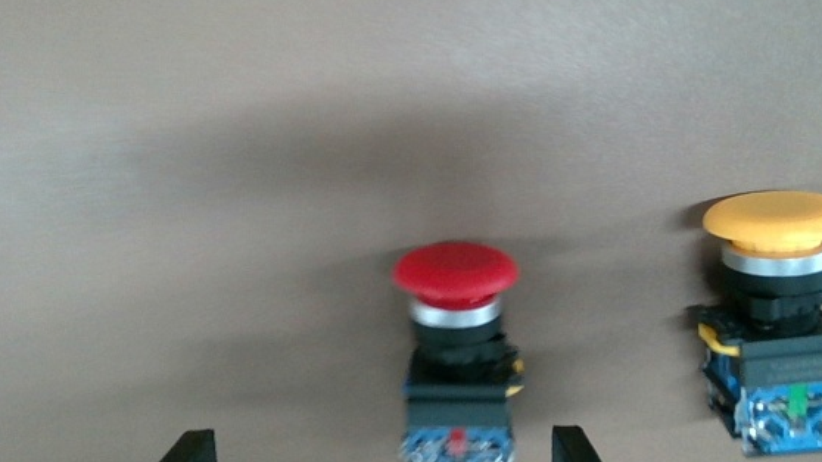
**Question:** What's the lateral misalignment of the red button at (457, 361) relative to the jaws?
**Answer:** 22 mm to the right

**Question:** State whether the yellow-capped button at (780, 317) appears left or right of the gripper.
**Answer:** right

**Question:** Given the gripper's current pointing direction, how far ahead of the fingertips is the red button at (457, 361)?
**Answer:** 15 mm

